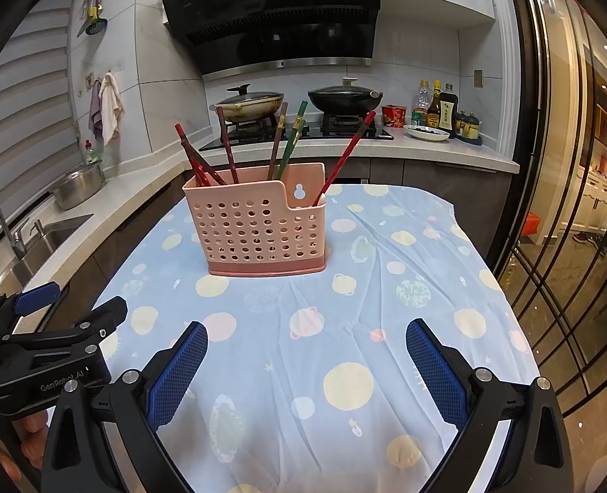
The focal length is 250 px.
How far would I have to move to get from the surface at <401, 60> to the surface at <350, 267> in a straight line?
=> 127.4 cm
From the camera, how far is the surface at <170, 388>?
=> 7.1 cm
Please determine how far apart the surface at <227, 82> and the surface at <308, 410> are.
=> 147.0 cm
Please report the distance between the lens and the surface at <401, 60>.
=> 96.8 cm
